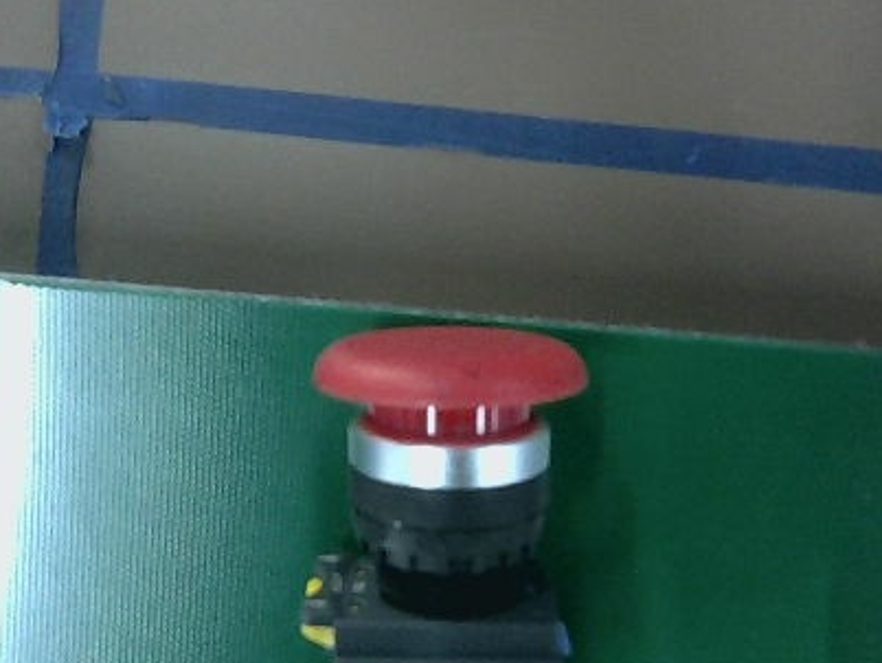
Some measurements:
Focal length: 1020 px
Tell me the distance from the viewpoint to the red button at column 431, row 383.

149mm

